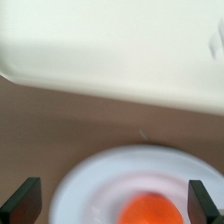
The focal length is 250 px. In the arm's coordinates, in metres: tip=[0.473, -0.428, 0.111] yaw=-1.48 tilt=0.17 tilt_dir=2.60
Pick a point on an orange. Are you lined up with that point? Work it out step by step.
Orange: at (151, 222)
Where the gripper would land: (132, 131)
Offset right in the image ~ 0.023 m
Offset up in the image ~ -0.079 m
Image right, in the arm's axes = (cos(yaw), sin(yaw)) = (cos(-1.48), sin(-1.48)) = (0.091, -0.996)
Image up, in the arm's axes = (-sin(yaw), cos(yaw)) = (0.996, 0.091)
Move = offset right * image right + offset up * image up = 0.023 * (0.091, -0.996) + (-0.079) * (0.996, 0.091) = (-0.077, -0.030) m
New position = tip + move = (0.473, -0.428) + (-0.077, -0.030) = (0.396, -0.458) m
Distance to move = sqrt((-0.077)**2 + (-0.030)**2) = 0.083 m
Lined up (within 0.02 m)? 0.083 >= 0.02, so no
